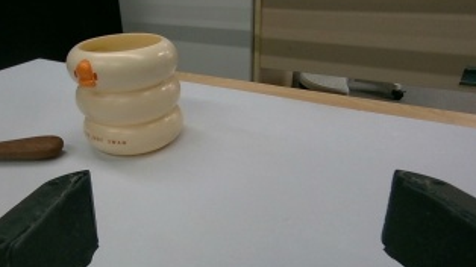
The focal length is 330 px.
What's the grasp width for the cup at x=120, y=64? Just about 95mm.
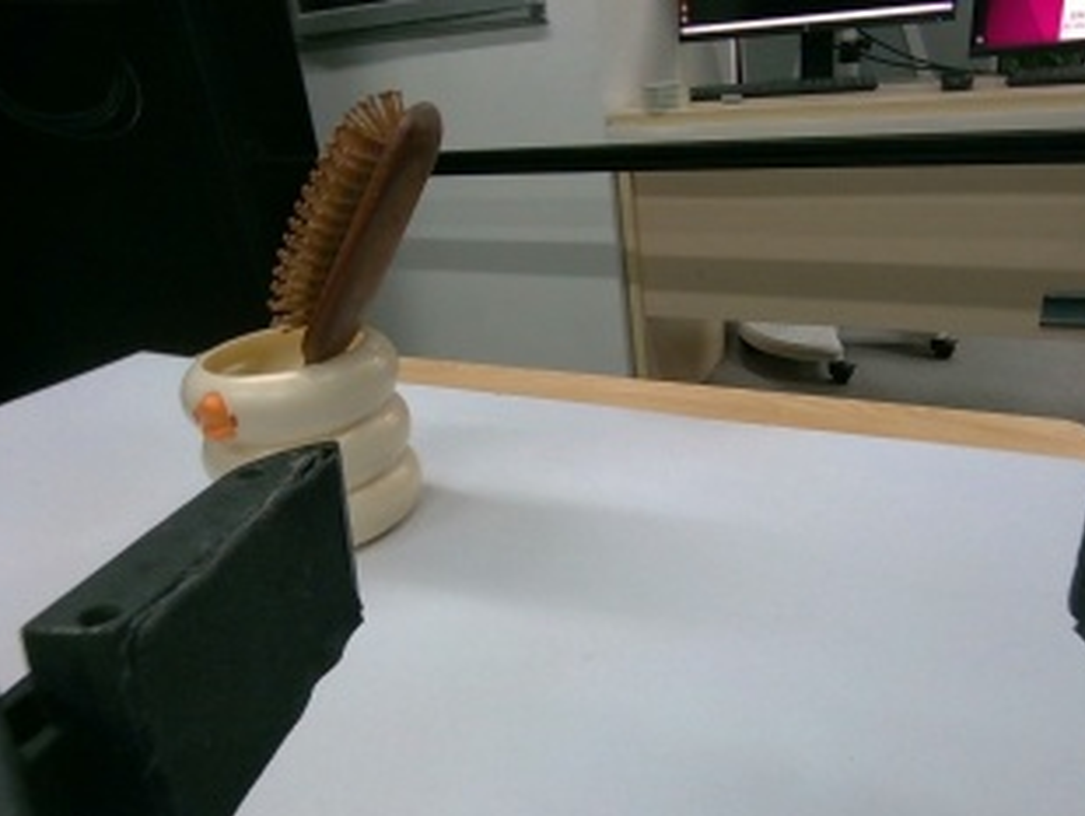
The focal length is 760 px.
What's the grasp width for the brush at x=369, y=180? Just about 45mm.
